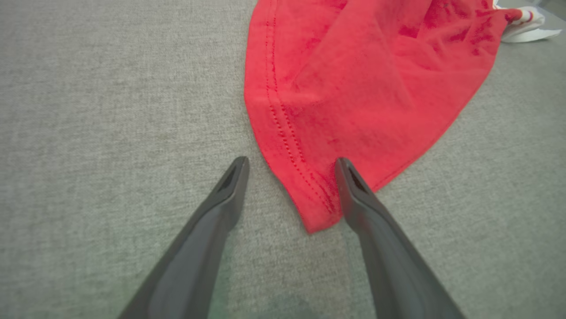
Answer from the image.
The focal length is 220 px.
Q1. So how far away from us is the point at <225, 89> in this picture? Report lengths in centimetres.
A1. The depth is 12.2 cm.

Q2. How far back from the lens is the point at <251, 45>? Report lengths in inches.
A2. 5.5 in.

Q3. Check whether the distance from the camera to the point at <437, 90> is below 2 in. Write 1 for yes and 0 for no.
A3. 0

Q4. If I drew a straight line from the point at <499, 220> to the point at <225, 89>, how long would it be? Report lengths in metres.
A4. Approximately 0.164 m.

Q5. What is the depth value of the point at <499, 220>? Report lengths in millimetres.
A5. Close to 109 mm.

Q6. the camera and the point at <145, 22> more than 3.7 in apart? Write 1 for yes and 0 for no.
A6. 1

